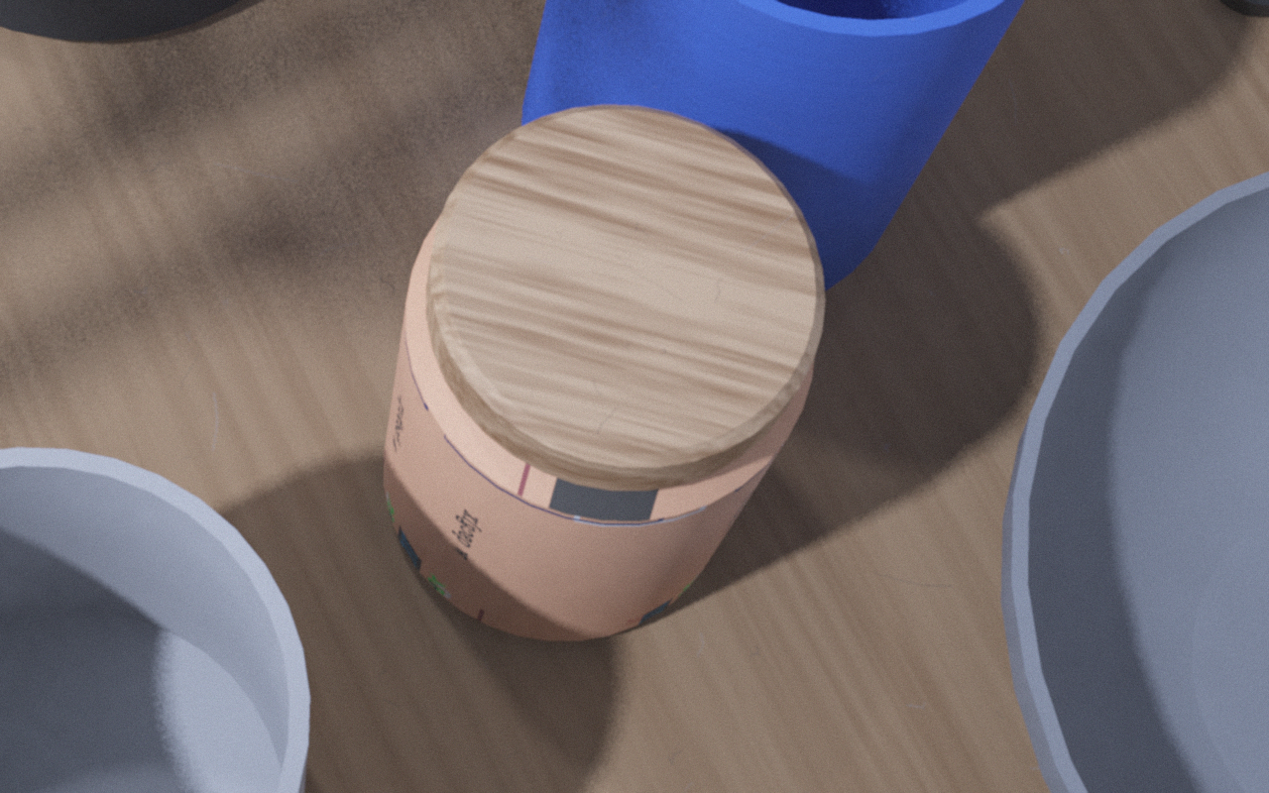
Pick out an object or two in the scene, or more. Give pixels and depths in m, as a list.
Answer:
- jar (596, 368): 0.327 m

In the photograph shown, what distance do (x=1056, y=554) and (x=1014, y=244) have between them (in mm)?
82

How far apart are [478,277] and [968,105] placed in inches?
7.19

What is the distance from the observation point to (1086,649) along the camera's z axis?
41.6cm

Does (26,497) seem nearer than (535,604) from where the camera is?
Yes

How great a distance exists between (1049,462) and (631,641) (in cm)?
8.9

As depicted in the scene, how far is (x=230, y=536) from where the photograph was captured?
322 millimetres

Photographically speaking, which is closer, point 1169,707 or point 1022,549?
point 1022,549

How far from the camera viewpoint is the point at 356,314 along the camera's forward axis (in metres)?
0.432

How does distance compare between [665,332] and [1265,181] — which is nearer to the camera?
[665,332]

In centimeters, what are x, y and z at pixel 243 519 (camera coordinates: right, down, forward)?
(-7.7, 2.4, 41.1)

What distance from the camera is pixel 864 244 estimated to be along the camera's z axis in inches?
17.23

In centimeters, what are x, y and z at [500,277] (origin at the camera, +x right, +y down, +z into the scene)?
(-2.1, -1.9, 33.0)

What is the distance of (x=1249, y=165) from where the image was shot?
18.94 inches

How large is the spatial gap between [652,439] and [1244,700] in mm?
169

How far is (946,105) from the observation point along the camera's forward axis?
384 millimetres

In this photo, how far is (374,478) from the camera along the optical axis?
419 millimetres

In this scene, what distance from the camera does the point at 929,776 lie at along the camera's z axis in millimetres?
414
